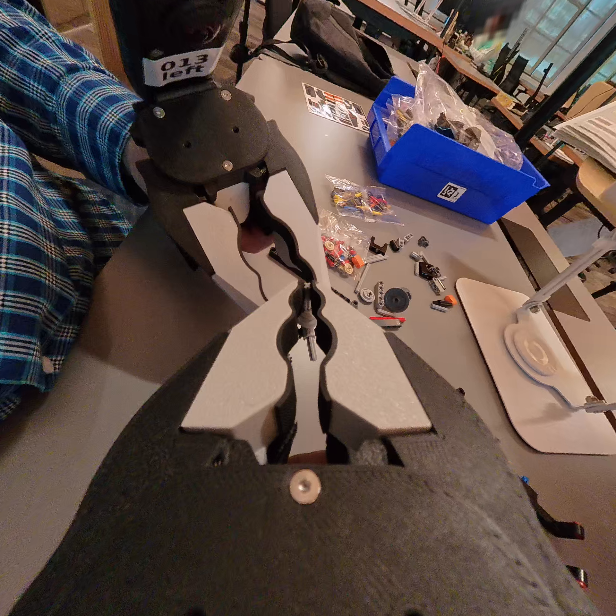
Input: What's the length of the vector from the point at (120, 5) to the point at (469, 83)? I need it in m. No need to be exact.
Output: It comes to 5.16 meters.
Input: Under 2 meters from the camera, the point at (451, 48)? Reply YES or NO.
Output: NO
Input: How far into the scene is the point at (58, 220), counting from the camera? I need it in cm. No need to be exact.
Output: I'd say 19 centimeters.
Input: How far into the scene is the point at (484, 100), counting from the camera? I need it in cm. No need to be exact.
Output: Roughly 395 centimeters from the viewpoint.
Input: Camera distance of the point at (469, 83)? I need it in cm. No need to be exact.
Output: That's 359 centimeters.
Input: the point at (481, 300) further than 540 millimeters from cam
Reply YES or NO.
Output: NO
